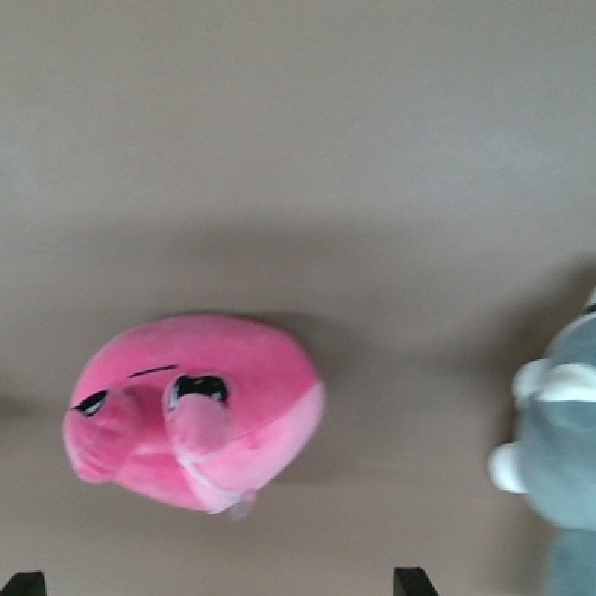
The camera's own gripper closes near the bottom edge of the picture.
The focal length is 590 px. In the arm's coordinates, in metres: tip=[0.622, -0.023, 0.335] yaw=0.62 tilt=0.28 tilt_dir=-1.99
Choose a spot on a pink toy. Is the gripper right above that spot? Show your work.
Pink toy: at (193, 408)
Where the gripper would land: (340, 336)
Error right in the image ≈ -0.063 m
Error up in the image ≈ -0.005 m
Image right, in the arm's axes = (cos(yaw), sin(yaw)) = (cos(0.62), sin(0.62)) = (0.814, 0.581)
Image up, in the arm's axes = (-sin(yaw), cos(yaw)) = (-0.581, 0.814)
Move = error right × image right + error up × image up = -0.063 × (0.814, 0.581) + (-0.005) × (-0.581, 0.814) = (-0.048, -0.041) m
New position = tip + move = (0.622, -0.023) + (-0.048, -0.041) = (0.574, -0.064) m
Length of the move = √((-0.048)² + (-0.041)²) = 0.063 m
Lined up (within 0.02 m)? 0.063 ≥ 0.02, so no
